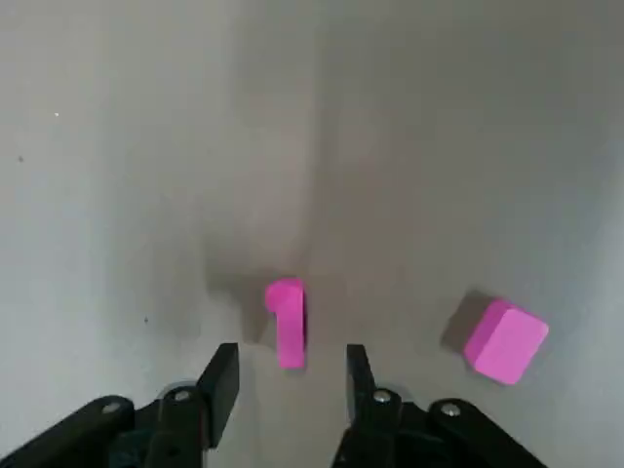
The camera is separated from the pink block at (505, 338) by 17 cm.
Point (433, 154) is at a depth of 16 cm.
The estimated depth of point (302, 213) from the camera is 17 cm.
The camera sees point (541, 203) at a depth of 17 cm.
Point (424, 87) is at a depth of 16 cm.
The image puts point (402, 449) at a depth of 9 cm.
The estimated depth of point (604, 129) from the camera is 16 cm.
